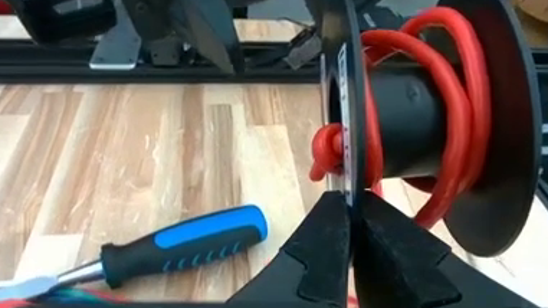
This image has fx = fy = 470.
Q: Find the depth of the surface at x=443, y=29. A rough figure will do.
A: Roughly 123mm.
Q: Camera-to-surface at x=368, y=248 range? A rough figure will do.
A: Roughly 81mm.
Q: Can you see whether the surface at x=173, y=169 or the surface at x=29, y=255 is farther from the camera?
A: The surface at x=173, y=169.
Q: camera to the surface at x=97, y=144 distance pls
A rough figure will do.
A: Roughly 461mm.
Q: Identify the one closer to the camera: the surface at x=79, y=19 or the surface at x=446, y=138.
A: The surface at x=446, y=138.
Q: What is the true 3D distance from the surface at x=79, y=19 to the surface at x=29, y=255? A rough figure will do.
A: Roughly 234mm.
